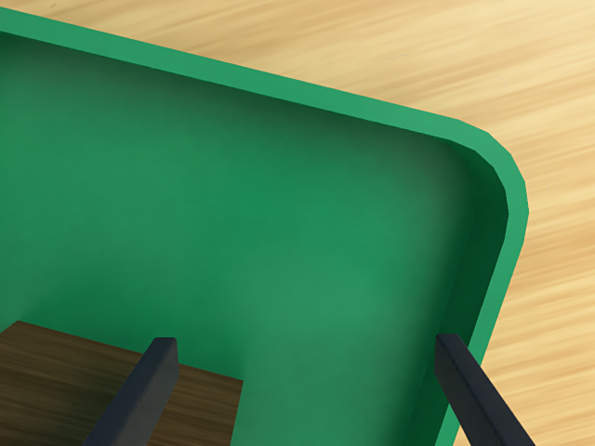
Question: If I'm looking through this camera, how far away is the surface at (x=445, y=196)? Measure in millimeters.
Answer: 155 mm

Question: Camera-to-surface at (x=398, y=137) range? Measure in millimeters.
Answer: 150 mm

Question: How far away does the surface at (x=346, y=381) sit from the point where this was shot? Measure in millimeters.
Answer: 171 mm

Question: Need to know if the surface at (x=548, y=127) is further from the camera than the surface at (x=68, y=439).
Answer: yes

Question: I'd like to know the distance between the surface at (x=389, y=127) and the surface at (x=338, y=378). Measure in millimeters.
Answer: 90 mm

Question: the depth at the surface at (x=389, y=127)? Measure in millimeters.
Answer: 150 mm

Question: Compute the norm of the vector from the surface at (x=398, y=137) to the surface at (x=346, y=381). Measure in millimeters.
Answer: 88 mm

